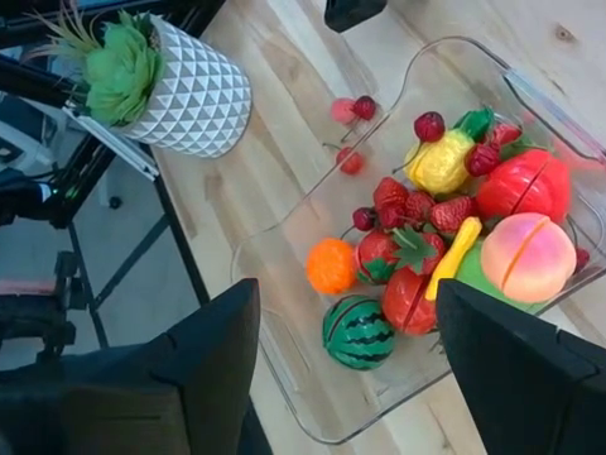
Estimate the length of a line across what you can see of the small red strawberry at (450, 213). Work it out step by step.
Actual span ≈ 3.4 cm
Edges: (436, 228), (468, 195)
Span in the image = √((468 - 436)² + (228 - 195)²) = 46 px
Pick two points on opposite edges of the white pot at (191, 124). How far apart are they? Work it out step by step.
Actual span ≈ 12.1 cm
Edges: (177, 151), (206, 45)
Span in the image = √((206 - 177)² + (151 - 45)²) = 110 px
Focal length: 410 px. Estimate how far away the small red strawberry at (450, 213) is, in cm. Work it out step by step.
Distance = focal length × actual span / span in the image = 410 × 3.4 / 46 = 30.3 cm
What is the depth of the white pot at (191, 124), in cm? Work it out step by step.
Distance = focal length × actual span / span in the image = 410 × 12.1 / 110 = 45.1 cm
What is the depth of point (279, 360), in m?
0.437
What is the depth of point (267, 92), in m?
0.490
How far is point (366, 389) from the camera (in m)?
0.375
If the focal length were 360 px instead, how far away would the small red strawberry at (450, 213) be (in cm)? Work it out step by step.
Distance = focal length × actual span / span in the image = 360 × 3.4 / 46 = 26.6 cm
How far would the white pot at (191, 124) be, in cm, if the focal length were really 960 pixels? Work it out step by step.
Distance = focal length × actual span / span in the image = 960 × 12.1 / 110 = 105.6 cm
